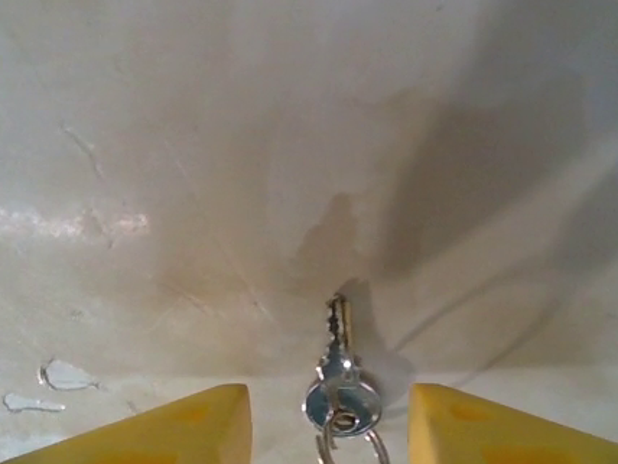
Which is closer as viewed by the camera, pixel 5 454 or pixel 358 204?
pixel 358 204

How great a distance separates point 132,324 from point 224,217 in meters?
0.026

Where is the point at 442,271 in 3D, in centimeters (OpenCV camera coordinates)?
(2.2, 0.6, 9.3)

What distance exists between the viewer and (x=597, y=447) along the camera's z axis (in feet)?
0.229

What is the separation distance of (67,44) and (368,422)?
7.9 cm

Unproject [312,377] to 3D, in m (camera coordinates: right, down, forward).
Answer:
(0.001, 0.026, 0.103)

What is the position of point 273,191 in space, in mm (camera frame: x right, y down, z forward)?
(-5, -6, 87)

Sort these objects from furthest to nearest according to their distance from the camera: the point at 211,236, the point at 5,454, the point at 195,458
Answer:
1. the point at 5,454
2. the point at 211,236
3. the point at 195,458

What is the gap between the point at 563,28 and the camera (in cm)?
7.5

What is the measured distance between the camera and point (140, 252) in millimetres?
92

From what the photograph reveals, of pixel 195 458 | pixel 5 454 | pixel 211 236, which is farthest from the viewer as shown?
pixel 5 454

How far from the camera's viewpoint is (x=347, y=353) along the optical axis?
10.0 centimetres

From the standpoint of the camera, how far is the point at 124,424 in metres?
0.078

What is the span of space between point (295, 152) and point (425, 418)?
1.68 inches

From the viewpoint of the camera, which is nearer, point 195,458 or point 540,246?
point 195,458

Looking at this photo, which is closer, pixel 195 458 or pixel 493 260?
pixel 195 458

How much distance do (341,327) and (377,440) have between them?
0.028 m

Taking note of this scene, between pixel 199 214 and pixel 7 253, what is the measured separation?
32mm

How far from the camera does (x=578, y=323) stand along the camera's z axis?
0.097 meters

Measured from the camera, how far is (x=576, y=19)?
0.074 m

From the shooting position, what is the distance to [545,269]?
92 mm

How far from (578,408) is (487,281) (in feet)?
0.114

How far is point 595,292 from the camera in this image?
0.094 m
